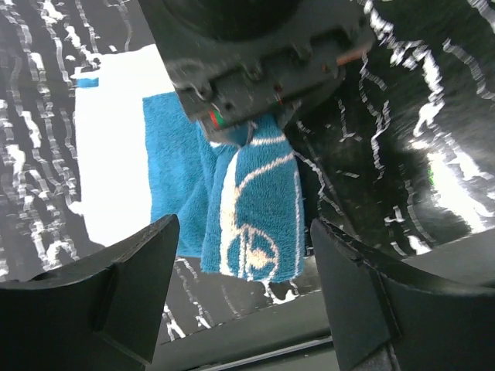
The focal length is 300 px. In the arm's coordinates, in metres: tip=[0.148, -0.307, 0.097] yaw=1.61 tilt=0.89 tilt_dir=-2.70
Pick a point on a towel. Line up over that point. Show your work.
Towel: pixel (234, 197)
Spot straight below the gripper: (274, 215)
Offset right in the image ≈ -0.024 m
Offset up in the image ≈ 0.011 m
Image right, in the arm's axes = (cos(yaw), sin(yaw)) = (cos(1.61), sin(1.61)) = (-0.039, 0.999)
Image up, in the arm's axes = (-sin(yaw), cos(yaw)) = (-0.999, -0.039)
Move = offset right × image right + offset up × image up = -0.024 × (-0.039, 0.999) + 0.011 × (-0.999, -0.039) = (-0.010, -0.024) m
Goal = tip + move = (0.148, -0.307) + (-0.010, -0.024) = (0.138, -0.331) m
Distance to move = √((-0.010)² + (-0.024)²) = 0.026 m
Lined up before moving (within 0.02 m)? 0.026 ≥ 0.02, so no
